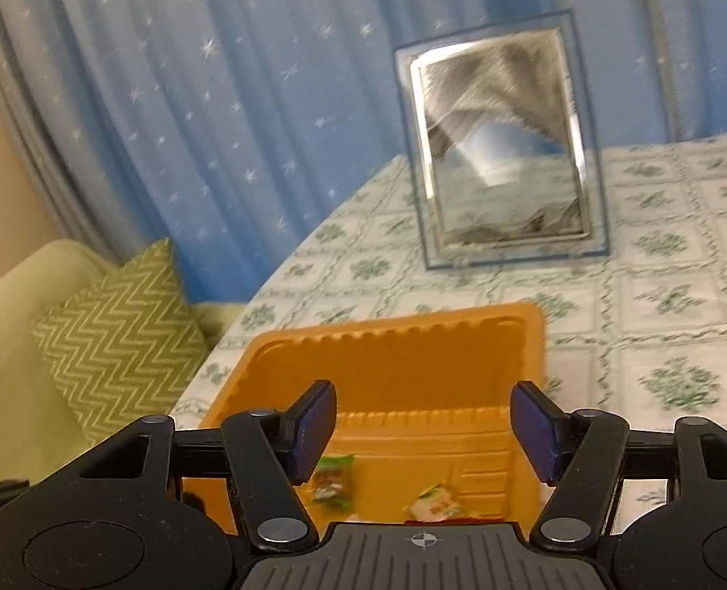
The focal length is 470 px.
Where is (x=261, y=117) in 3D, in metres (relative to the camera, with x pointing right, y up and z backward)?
(-0.193, 0.322, -0.831)

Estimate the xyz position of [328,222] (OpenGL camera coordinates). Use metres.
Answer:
(-0.050, 0.102, -0.673)

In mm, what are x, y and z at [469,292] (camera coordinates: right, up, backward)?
(94, 2, -420)

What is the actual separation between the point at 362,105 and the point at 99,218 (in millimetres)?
829

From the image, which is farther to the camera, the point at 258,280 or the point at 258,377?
the point at 258,280

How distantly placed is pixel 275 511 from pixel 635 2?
67.5cm

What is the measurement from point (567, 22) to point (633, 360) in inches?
11.14

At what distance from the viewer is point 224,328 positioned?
3.229ft

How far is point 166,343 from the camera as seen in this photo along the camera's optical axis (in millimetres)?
878

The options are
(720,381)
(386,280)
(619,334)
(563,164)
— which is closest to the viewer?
(720,381)

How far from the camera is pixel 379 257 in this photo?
54.0 centimetres

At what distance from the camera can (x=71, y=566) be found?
46 mm

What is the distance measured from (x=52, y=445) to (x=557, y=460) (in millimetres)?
1200

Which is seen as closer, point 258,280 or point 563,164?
point 563,164

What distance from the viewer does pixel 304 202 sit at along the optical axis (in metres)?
0.924

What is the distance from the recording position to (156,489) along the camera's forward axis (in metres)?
0.066

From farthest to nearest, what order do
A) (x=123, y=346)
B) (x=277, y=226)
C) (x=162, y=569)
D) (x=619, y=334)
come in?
(x=277, y=226) > (x=123, y=346) > (x=619, y=334) > (x=162, y=569)

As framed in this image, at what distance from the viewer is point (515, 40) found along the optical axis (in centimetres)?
36.1

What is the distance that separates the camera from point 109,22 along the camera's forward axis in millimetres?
841

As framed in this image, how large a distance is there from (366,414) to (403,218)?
1.022 feet

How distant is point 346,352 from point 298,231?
2.155 feet

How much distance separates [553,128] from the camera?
36.8 centimetres

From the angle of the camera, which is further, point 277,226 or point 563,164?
point 277,226
